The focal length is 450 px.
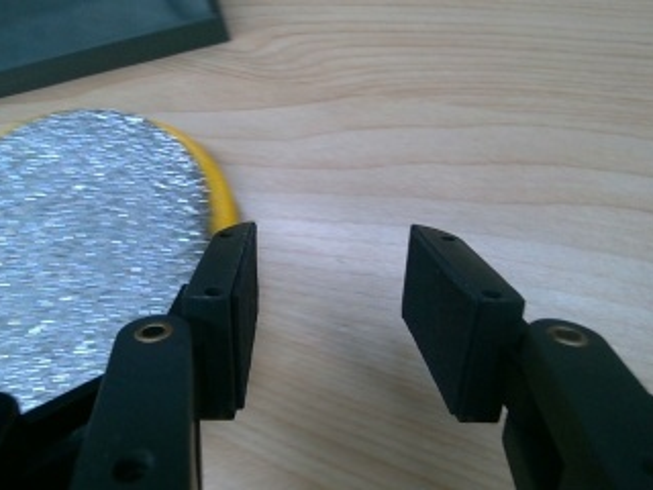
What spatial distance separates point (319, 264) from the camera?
14.4 centimetres

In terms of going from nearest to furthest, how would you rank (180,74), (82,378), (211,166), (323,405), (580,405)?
(580,405)
(82,378)
(323,405)
(211,166)
(180,74)

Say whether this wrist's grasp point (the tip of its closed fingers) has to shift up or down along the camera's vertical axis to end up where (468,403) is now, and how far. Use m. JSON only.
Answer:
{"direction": "down", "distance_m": 0.021}

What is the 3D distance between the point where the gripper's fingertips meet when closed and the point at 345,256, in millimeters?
32

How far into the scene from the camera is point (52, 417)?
0.060 meters

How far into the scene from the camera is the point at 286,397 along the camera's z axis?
0.128 meters

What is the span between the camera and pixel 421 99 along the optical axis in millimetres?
167

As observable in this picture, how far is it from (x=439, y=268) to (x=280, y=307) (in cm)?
6.5

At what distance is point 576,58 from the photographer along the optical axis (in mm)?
168

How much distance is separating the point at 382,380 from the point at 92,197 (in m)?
0.101

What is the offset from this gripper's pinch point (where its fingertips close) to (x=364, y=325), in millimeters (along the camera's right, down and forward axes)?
(10, 18, 22)

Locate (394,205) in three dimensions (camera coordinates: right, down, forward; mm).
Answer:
(22, -13, 150)

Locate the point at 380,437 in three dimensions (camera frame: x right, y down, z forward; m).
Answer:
(0.015, 0.053, 0.122)

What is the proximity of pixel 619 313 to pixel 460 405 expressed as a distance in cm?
7.8

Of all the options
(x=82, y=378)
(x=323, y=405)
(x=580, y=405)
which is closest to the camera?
(x=580, y=405)

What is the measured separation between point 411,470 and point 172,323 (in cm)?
8.2

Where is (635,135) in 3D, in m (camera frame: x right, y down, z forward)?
(0.101, -0.036, 0.153)

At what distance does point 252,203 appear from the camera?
156 millimetres

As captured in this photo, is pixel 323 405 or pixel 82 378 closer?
pixel 82 378

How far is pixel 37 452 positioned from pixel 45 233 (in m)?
0.084

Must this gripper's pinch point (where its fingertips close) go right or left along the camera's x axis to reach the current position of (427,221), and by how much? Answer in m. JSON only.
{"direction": "right", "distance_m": 0.032}

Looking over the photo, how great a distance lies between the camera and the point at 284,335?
0.136m

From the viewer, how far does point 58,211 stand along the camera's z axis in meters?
0.126

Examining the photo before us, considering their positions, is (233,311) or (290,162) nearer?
(233,311)

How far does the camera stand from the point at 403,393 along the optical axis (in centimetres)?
12.7

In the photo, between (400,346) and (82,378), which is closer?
(82,378)

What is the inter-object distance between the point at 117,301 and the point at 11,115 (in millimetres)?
131
